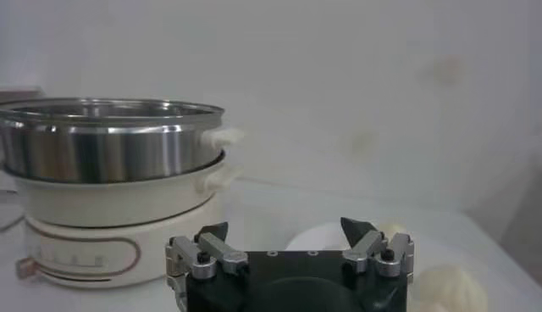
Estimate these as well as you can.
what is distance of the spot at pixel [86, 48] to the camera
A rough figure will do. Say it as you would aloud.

eighty-two centimetres

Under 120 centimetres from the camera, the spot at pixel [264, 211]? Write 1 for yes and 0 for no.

1

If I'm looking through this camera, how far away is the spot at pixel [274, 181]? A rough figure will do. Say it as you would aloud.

seventy-five centimetres

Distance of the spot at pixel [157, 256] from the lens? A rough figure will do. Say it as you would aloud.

thirty-six centimetres

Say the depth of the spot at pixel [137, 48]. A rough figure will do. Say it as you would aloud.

seventy-eight centimetres

